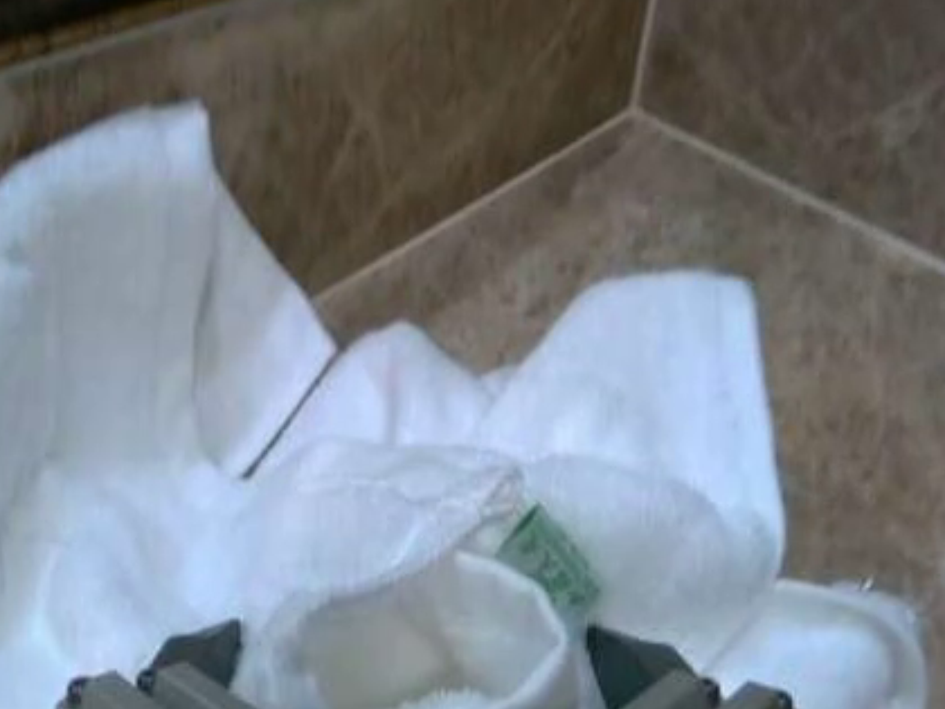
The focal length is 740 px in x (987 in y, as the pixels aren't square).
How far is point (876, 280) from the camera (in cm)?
41.1
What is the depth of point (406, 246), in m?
0.404
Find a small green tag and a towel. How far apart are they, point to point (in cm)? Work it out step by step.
Small green tag: at (536, 550), depth ≈ 19.1 cm
Towel: at (37, 505), depth ≈ 22.4 cm
Gap across the image ≈ 14.6 cm
Depth gap = 22.4 − 19.1 = 3.3 cm
Distance = √(gap across the image² + depth gap²) = √(14.6² + 3.3²) = 15.0 cm
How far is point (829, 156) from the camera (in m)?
0.443
